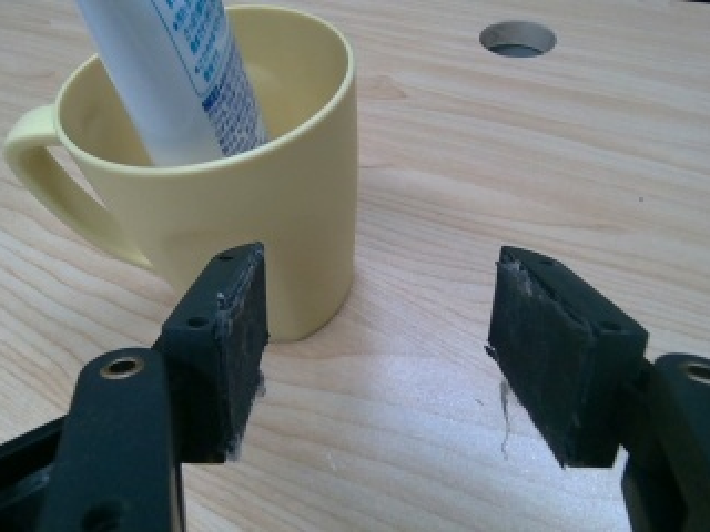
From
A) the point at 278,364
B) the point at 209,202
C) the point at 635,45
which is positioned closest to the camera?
the point at 209,202

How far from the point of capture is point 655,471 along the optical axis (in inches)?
2.63

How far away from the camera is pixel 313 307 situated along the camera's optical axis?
0.599 feet

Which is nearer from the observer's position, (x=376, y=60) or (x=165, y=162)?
(x=165, y=162)

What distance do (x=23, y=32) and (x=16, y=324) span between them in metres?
0.32

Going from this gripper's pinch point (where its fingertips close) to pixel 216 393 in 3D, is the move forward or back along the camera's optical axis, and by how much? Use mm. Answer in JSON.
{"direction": "back", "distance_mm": 40}

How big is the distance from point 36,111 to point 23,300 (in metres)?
0.11

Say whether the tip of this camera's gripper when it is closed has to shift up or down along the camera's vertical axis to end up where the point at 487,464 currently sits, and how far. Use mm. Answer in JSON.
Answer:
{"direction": "down", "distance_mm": 61}

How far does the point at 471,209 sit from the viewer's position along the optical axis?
0.773 ft

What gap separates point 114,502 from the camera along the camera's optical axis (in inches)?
1.84

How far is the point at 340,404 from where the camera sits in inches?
7.09

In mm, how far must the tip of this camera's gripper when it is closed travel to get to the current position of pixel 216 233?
51

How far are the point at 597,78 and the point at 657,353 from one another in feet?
0.61

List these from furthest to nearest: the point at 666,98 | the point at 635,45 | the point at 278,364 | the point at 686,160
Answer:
the point at 635,45
the point at 666,98
the point at 686,160
the point at 278,364

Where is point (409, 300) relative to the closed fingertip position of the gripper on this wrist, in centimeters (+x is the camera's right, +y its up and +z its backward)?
(1.7, -0.8, -9.3)

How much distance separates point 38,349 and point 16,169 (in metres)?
0.09

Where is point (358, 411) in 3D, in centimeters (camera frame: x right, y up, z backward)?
(0.1, -5.4, -17.8)

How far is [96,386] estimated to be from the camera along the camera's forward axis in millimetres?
62

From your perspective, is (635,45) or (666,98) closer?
(666,98)

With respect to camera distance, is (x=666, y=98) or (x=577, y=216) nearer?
(x=577, y=216)

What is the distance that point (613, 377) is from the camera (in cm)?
7.3

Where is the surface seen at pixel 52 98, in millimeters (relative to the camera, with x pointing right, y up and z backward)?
(-212, 117, -328)

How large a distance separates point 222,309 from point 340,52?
0.10 m

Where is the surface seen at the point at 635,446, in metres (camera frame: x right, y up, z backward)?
(0.040, -0.026, -0.070)

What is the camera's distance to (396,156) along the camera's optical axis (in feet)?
0.86

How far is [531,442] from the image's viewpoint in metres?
0.17

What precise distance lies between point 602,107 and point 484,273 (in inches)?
5.61
